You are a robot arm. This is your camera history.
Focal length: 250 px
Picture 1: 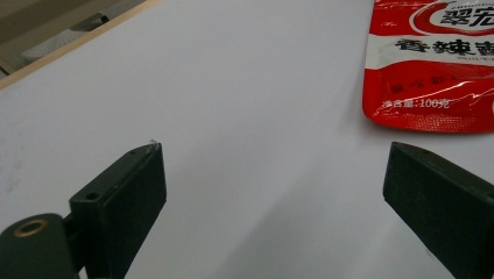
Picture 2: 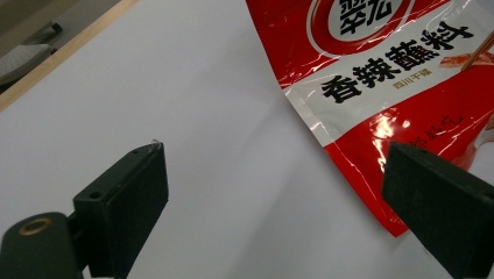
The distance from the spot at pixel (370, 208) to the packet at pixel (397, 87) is 0.090 metres.
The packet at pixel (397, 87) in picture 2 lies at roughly 0.178 metres from the camera.
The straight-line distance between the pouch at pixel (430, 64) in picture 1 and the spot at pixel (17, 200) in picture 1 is 0.333 metres.
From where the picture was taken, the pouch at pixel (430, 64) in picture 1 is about 0.181 metres away.
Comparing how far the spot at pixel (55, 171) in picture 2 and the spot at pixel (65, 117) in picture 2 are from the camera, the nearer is the spot at pixel (55, 171) in picture 2.
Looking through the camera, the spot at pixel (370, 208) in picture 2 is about 0.150 metres away.
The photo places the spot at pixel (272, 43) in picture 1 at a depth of 0.265 metres.
